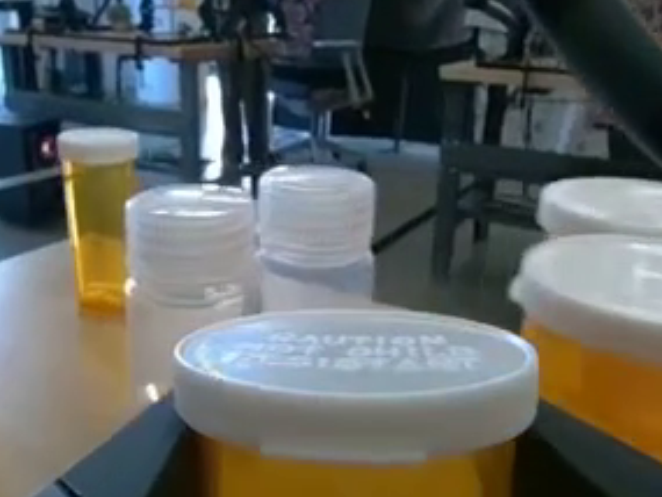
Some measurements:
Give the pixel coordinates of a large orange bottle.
(658, 361)

